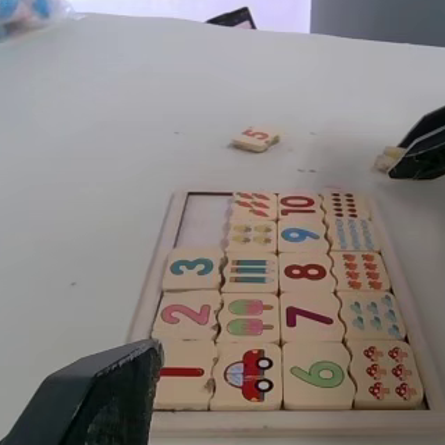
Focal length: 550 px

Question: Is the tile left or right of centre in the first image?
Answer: right

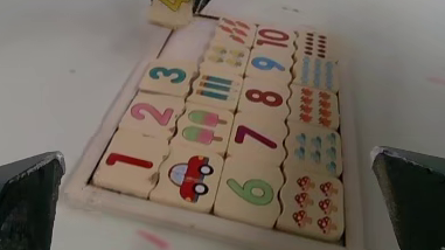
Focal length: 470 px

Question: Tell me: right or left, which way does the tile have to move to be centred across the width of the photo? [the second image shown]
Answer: right

